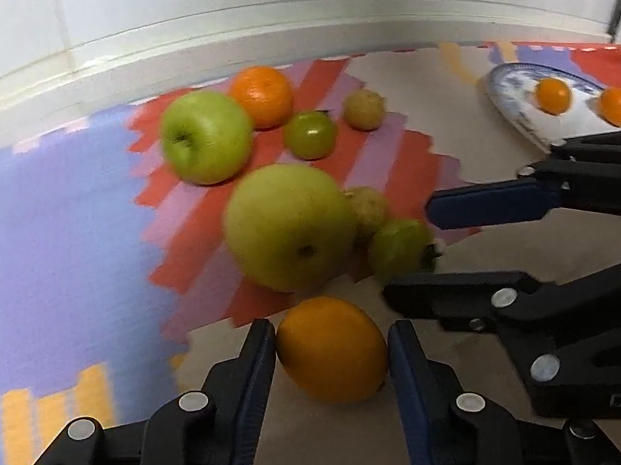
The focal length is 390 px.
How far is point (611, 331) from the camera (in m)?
0.071
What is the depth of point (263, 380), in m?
0.097
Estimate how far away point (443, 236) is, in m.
0.183
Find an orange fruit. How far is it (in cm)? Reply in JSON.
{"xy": [264, 91], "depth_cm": 21.6}
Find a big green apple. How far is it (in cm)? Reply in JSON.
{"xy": [288, 218], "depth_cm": 13.0}
